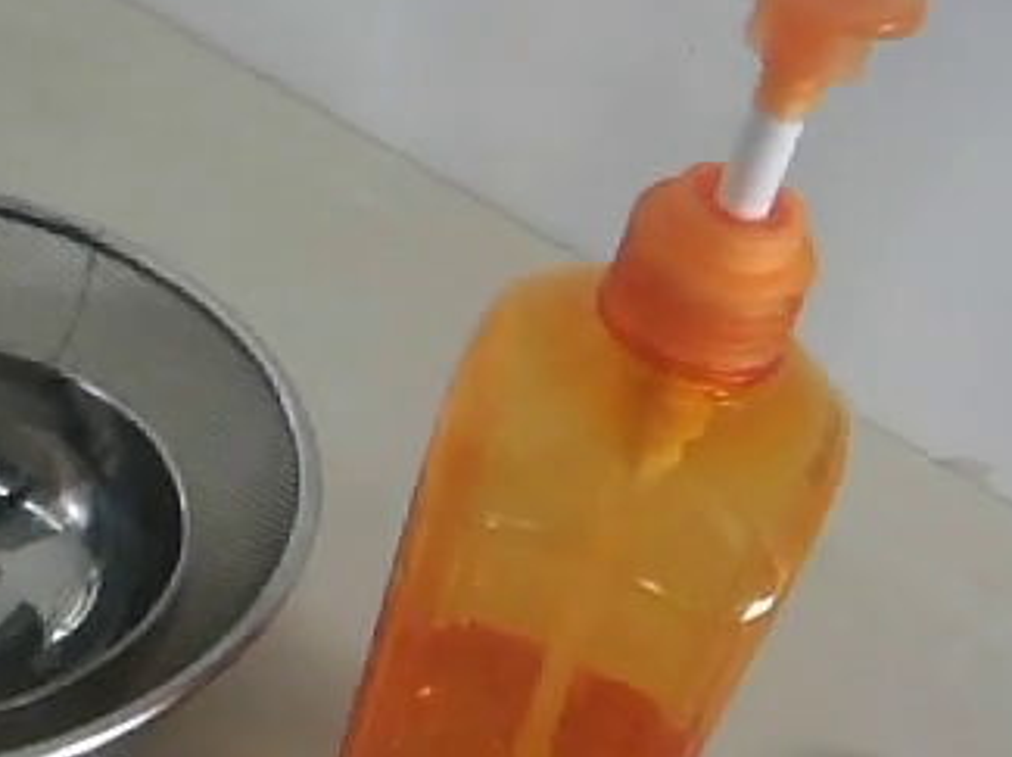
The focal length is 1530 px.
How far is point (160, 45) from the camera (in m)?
0.700
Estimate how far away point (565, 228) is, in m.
0.660
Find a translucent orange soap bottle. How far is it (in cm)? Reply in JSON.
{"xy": [633, 462], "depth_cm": 27.2}
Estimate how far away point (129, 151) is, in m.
0.635
